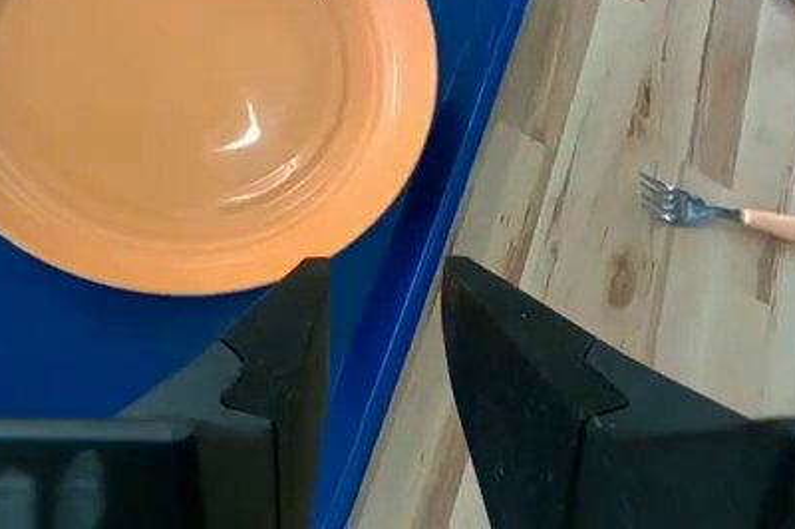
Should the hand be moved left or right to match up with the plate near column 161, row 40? Left
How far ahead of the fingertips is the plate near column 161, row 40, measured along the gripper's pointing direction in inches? 9.0 in
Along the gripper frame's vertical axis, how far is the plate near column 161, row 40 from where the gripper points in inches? Up 0.4 in
